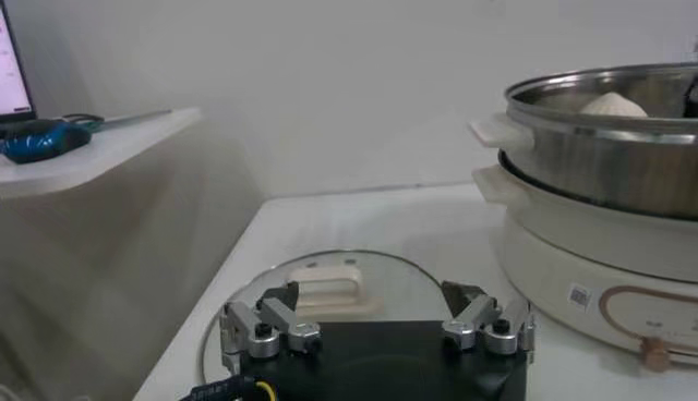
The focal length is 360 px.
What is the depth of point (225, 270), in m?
0.53
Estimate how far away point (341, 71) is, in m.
0.64
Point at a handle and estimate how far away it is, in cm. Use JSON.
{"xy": [500, 133], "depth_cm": 34.2}
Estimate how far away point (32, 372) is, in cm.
106.9
